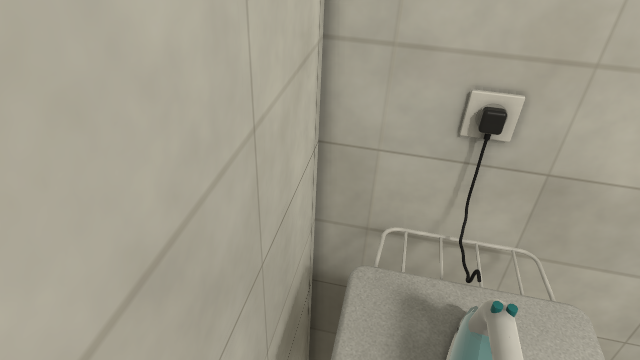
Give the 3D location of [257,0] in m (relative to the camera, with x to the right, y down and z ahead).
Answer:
(-0.056, -0.162, 0.373)

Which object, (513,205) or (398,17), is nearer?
(398,17)

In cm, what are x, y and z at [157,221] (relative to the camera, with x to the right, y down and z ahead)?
(-10.4, 2.7, 26.5)

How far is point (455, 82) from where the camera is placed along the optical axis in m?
0.68

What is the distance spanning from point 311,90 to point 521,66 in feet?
1.08

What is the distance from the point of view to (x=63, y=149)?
179 millimetres

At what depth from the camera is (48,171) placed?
173 millimetres

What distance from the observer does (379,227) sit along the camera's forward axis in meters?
0.89

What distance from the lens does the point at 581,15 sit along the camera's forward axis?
586 mm

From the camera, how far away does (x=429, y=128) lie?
2.410 feet

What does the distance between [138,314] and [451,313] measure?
503 mm

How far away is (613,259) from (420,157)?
17.05 inches

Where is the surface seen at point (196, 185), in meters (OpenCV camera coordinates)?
(-0.093, 0.004, 0.312)

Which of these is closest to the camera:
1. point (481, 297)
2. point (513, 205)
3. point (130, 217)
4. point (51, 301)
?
point (51, 301)

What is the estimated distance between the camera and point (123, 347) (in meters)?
0.25

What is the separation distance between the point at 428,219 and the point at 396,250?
0.375ft

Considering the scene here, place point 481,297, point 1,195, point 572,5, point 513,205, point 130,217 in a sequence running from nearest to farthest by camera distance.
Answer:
1. point 1,195
2. point 130,217
3. point 572,5
4. point 481,297
5. point 513,205

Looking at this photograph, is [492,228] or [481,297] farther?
[492,228]

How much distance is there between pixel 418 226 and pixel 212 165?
2.020ft

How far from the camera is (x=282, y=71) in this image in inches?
19.15

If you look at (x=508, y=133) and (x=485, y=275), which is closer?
(x=508, y=133)

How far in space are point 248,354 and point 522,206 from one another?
0.56 meters

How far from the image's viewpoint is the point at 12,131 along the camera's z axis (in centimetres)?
15.4
